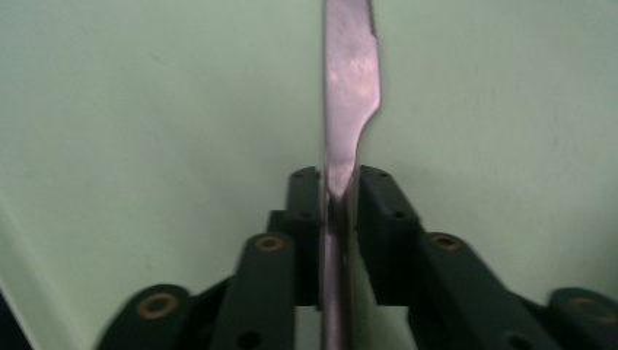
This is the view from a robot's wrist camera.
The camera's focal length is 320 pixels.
- Let me know the depth of the spot at pixel (92, 174).
- The camera is 150 mm from the spot at pixel (92, 174).
- Let me know the depth of the spot at pixel (188, 56).
- The camera is 137 mm from the spot at pixel (188, 56).
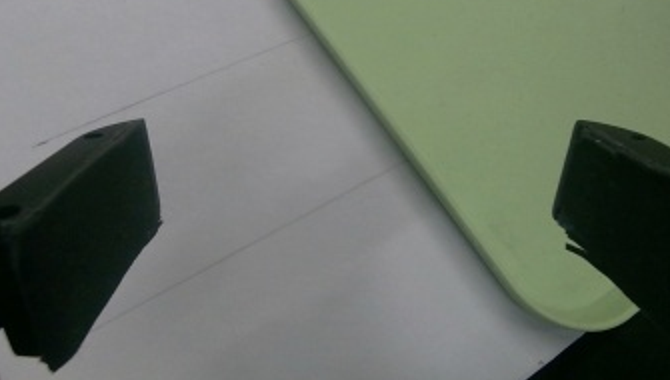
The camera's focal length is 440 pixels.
- Let me know the depth of the spot at pixel (371, 79).
- The camera is 229 mm from the spot at pixel (371, 79).
- Let me know the depth of the spot at pixel (531, 375).
- The camera is 184 mm from the spot at pixel (531, 375).
